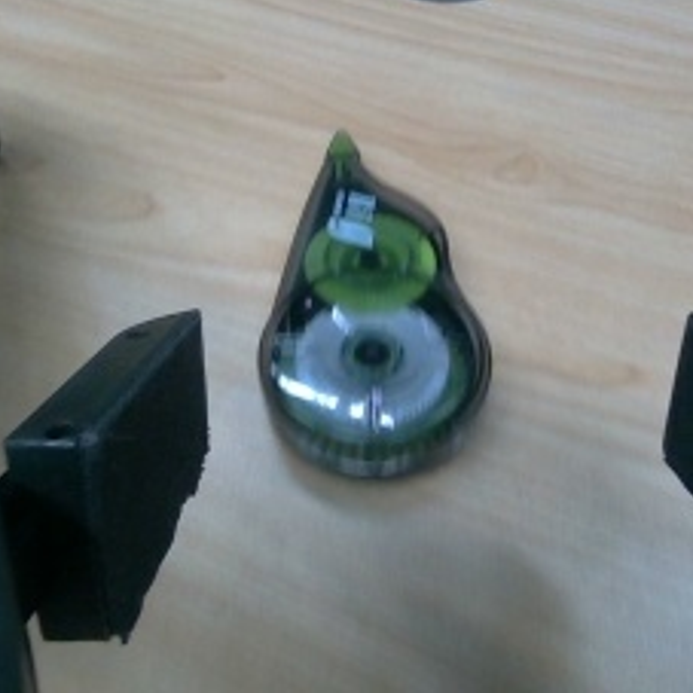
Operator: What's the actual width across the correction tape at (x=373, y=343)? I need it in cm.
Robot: 4.9cm
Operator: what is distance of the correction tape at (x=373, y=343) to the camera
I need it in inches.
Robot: 5.5in
